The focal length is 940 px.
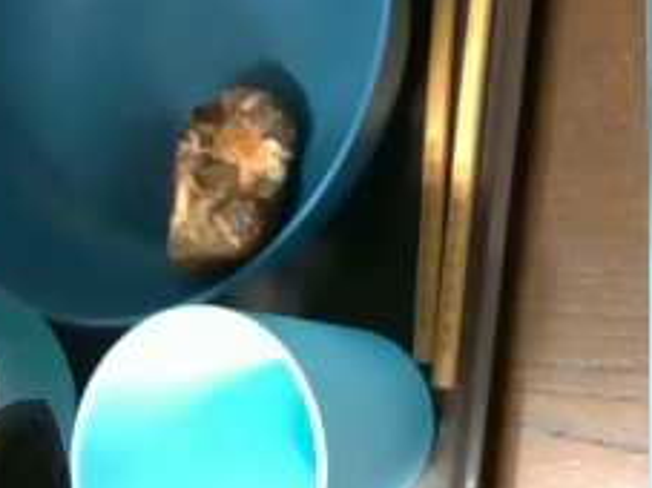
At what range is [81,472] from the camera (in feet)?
0.891

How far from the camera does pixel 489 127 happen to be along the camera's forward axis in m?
0.302

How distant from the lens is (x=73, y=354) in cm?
39.2

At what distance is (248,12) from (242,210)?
81 millimetres

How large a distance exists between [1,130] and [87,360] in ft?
0.307

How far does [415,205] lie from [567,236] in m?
0.054

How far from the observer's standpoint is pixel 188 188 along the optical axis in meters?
0.336

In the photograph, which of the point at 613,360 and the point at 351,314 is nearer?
the point at 613,360

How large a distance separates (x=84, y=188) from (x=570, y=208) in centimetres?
19.4

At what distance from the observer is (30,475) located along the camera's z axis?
0.097 meters

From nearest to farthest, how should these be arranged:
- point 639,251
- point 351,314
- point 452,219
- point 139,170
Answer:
1. point 639,251
2. point 452,219
3. point 351,314
4. point 139,170

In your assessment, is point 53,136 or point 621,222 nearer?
point 621,222

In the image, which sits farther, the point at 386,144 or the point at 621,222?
the point at 386,144

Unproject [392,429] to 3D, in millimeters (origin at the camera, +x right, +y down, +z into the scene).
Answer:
(20, 52, 274)

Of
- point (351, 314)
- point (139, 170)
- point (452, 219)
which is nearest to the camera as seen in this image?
point (452, 219)

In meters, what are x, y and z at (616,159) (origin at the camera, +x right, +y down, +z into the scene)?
(0.091, -0.026, 0.282)

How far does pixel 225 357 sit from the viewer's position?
0.286 m

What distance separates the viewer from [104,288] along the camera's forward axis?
0.348 m

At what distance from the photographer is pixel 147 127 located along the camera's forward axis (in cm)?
38.0

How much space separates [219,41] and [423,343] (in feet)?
0.464

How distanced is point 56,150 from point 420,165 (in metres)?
0.155

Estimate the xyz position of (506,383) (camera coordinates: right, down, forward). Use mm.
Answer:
(58, 45, 300)

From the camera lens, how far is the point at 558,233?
0.956ft
